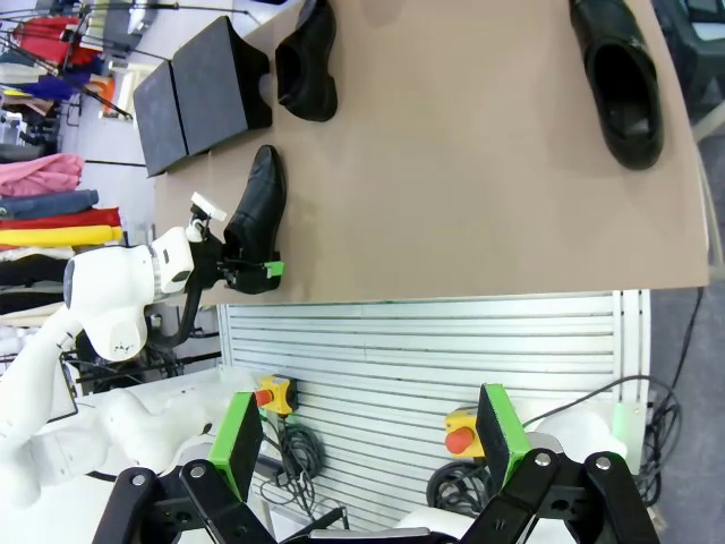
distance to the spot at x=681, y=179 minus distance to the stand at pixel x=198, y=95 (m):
-0.39
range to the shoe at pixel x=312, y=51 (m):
0.58
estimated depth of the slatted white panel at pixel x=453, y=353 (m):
0.71
